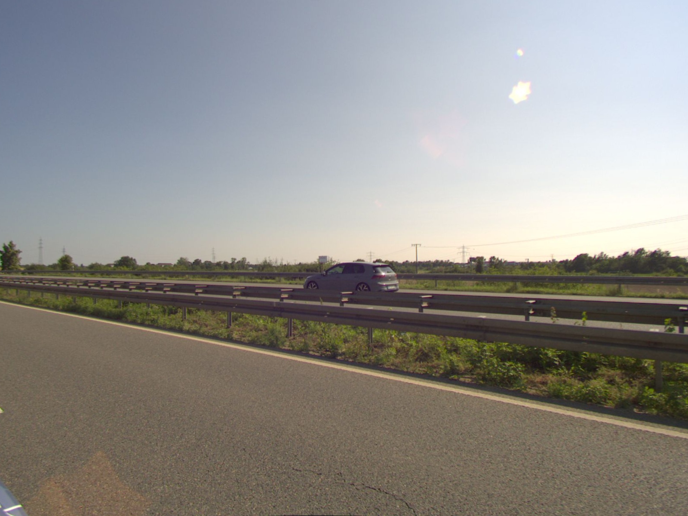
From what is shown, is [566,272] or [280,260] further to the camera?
[280,260]

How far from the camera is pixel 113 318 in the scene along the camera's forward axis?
11685 millimetres

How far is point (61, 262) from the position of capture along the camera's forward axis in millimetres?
66422

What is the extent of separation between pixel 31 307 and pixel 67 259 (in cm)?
6098

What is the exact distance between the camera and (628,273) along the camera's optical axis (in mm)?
17662

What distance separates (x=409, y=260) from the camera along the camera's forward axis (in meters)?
15.8

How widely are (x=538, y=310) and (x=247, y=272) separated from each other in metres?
27.1

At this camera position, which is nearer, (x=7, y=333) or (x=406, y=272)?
(x=7, y=333)

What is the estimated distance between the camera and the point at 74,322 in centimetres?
1064

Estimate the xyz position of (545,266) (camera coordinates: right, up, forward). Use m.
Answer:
(11.64, -0.47, 25.61)

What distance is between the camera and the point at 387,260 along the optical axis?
16.3 meters

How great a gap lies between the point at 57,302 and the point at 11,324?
6.67 meters

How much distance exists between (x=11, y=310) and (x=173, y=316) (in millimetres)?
7336

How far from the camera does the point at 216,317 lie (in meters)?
11.1

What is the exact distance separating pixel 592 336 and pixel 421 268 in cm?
1024

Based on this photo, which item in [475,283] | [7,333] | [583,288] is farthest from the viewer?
[475,283]

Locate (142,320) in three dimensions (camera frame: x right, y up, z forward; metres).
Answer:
(-5.23, -1.57, 10.88)

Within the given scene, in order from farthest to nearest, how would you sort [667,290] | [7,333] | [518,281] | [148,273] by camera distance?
[148,273] > [518,281] > [667,290] > [7,333]

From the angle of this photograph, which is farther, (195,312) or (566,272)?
(566,272)

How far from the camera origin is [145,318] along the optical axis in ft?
36.0

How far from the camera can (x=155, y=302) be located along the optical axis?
37.0ft

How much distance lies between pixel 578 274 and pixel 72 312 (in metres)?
19.4

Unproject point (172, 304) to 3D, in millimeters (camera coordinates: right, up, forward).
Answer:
(-4395, -1161, 10742)
